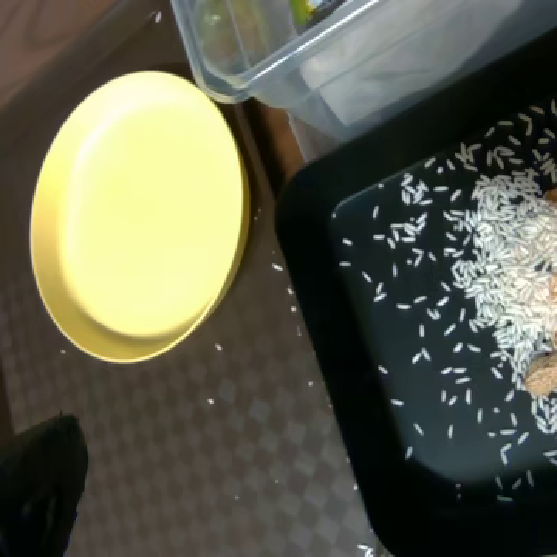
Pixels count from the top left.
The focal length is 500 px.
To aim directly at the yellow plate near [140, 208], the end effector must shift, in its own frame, down.
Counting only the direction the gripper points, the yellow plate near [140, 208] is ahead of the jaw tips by 0.248 m.
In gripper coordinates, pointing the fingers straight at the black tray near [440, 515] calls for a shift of 0.053 m right and 0.131 m down.
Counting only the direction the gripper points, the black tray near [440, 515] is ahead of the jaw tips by 0.098 m.
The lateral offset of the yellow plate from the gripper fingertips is 0.125 m left.
